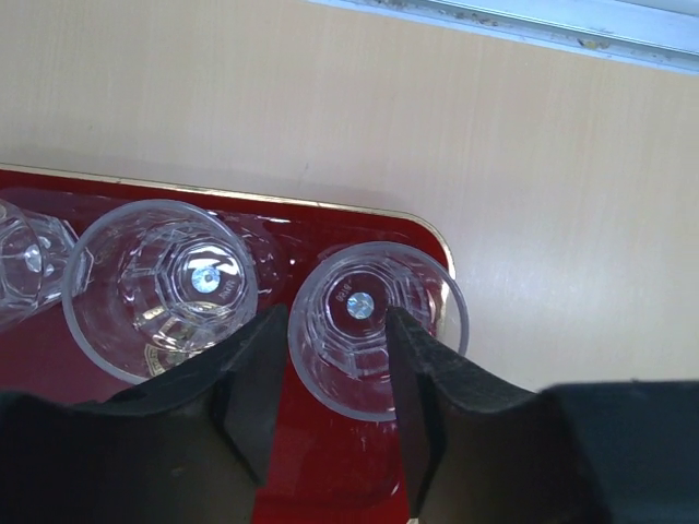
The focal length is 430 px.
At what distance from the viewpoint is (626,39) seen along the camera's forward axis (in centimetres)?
23.0

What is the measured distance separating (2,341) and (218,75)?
168 millimetres

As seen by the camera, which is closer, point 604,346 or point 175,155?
point 175,155

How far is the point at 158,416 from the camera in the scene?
0.07 meters

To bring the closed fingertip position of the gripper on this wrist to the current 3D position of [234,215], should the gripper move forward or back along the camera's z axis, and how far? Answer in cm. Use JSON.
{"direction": "forward", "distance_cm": 6.3}

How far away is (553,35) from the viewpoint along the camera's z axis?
22.7cm

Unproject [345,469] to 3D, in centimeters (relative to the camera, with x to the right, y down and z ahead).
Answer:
(-0.4, 10.7, 22.5)

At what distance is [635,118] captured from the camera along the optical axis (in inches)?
8.98

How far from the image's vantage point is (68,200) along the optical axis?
20.3cm

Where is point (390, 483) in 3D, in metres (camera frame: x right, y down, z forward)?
(0.020, 0.115, 0.228)

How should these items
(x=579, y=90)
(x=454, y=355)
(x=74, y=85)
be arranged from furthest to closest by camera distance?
(x=579, y=90)
(x=74, y=85)
(x=454, y=355)

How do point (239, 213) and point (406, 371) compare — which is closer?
point (406, 371)

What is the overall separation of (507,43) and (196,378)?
0.724 ft

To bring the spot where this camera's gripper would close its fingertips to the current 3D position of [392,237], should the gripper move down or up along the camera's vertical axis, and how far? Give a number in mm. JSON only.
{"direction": "up", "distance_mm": 32}

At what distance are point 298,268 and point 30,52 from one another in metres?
0.16

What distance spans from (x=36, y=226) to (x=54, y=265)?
0.064 ft

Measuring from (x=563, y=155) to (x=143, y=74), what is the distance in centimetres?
21.8

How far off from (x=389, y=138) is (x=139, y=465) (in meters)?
0.19

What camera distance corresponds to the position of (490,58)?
21.9 cm

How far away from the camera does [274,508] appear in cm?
22.4

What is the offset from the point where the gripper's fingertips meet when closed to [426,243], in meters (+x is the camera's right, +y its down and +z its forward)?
(0.043, -0.028, 0.062)

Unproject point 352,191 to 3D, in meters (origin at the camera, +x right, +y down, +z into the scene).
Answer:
(0.000, -0.039, 0.218)

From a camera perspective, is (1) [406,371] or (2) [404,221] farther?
(2) [404,221]

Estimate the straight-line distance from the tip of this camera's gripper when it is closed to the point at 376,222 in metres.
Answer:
0.07

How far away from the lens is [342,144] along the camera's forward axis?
0.22 m

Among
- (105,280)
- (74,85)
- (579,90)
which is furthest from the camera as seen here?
(579,90)

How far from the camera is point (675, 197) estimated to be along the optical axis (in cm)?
23.3
